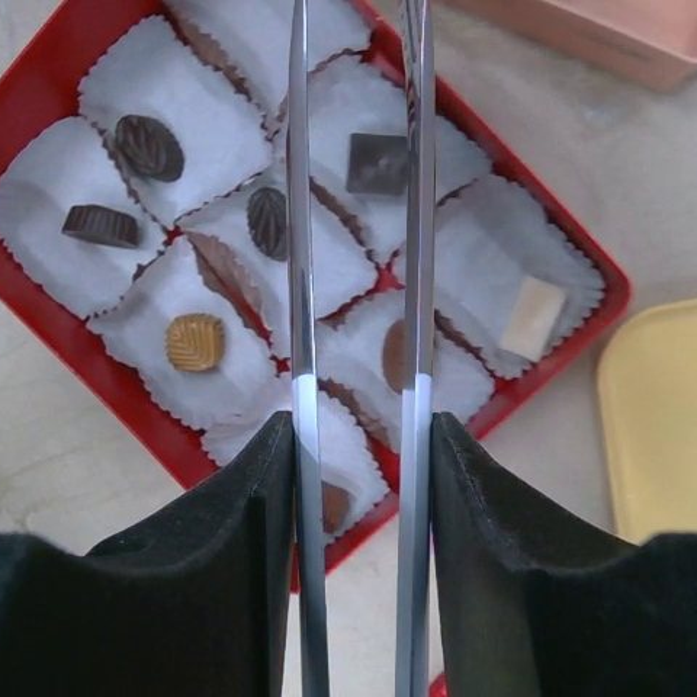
Input: After flipping this image so left swaps with right, is the red box at (32, 98) on the right or left?
Output: right
Input: Swinging the camera right or left: which one points it more at the chocolate at (144, 141)?
Output: left
Input: Would the chocolate at (144, 141) be left of centre in a horizontally flipped copy of this image?
Output: no
Input: If you guide a person sharing the camera's view toward the red box at (32, 98) by clock directions, with 12 straight ahead, is it closer to 9 o'clock or 3 o'clock?
Output: 9 o'clock
